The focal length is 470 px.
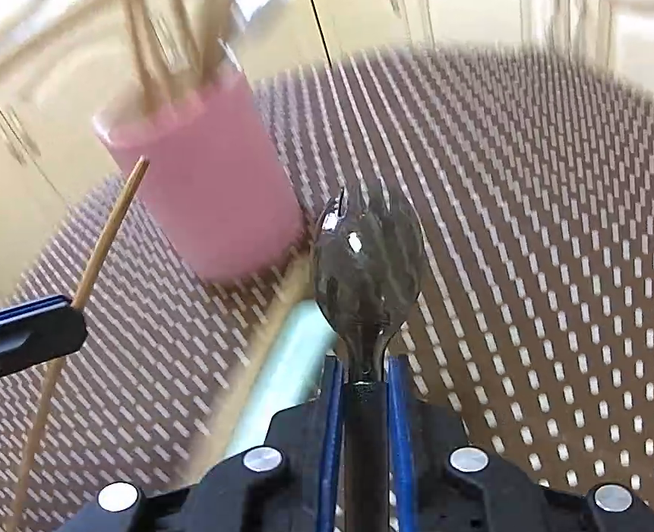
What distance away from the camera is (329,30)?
116.2 centimetres

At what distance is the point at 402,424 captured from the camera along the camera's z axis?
3.74 inches

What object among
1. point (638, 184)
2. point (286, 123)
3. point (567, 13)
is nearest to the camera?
point (638, 184)

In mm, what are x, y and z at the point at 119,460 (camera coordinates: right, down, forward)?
(-110, 101, 213)

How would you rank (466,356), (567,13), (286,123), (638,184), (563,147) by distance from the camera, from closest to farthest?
(466,356) < (638,184) < (563,147) < (286,123) < (567,13)

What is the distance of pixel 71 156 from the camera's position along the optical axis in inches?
40.88

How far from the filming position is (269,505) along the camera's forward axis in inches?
2.94

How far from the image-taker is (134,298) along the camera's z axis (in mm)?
286

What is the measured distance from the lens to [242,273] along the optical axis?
26.1cm

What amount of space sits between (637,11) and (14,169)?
1294 millimetres

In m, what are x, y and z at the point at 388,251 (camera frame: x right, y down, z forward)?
(0.017, -0.004, 0.129)

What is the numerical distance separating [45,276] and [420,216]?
296 mm

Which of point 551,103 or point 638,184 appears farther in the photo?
point 551,103

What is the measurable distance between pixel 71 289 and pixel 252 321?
166 mm

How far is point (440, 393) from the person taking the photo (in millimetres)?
199

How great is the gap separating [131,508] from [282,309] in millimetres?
181

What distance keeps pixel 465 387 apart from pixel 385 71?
0.297m

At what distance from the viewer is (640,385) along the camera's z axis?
0.554 ft

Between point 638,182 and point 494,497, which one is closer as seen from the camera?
point 494,497

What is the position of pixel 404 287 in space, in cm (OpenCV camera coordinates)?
(2.1, 0.6, 12.7)

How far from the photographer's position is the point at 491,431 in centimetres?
18.1

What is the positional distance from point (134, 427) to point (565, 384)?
214 millimetres

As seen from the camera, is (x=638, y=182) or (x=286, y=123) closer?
(x=638, y=182)
